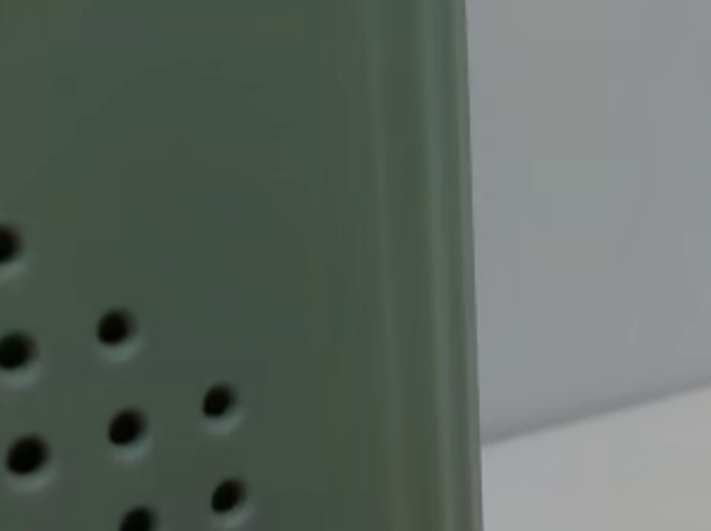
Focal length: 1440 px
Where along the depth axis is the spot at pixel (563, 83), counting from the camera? 443 millimetres
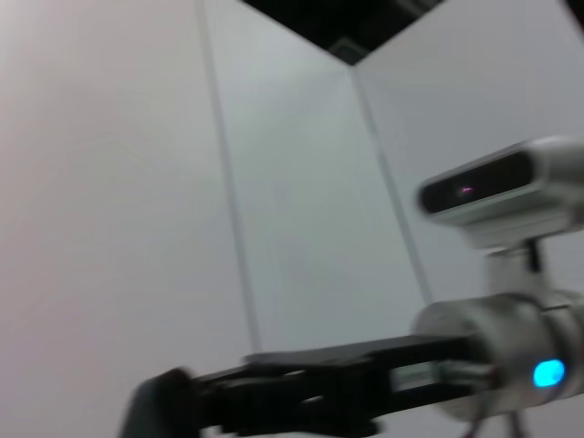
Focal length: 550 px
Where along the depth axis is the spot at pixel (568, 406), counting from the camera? 638 millimetres
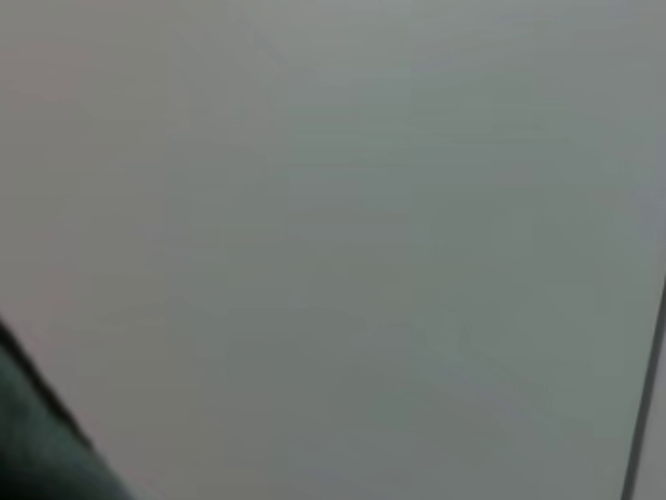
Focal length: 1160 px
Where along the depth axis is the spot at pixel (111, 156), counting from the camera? 371 millimetres
